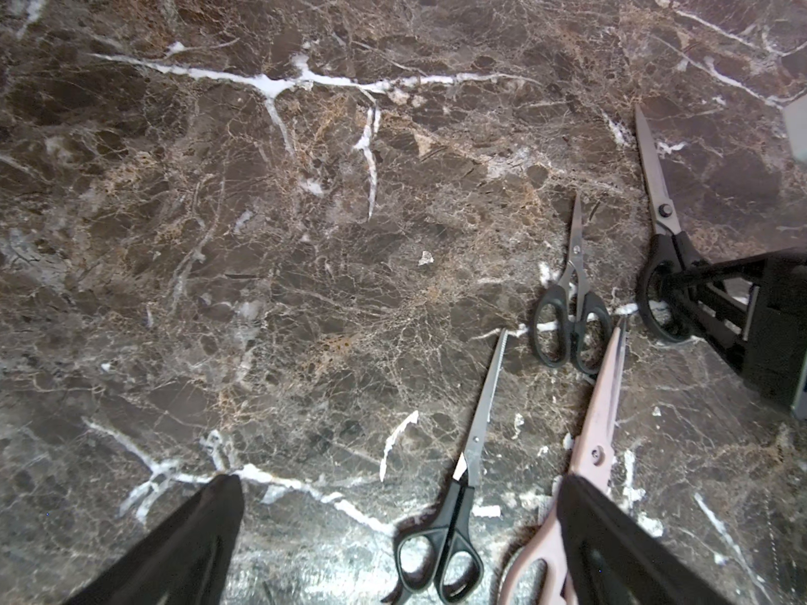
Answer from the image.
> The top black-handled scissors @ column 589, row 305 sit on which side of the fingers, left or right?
Right
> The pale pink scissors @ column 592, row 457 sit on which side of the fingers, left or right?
Right
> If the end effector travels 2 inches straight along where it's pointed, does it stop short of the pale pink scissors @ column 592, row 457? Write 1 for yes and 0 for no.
1
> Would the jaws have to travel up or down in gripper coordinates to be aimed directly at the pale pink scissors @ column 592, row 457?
Down
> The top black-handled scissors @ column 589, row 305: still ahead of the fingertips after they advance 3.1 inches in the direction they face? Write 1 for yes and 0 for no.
1
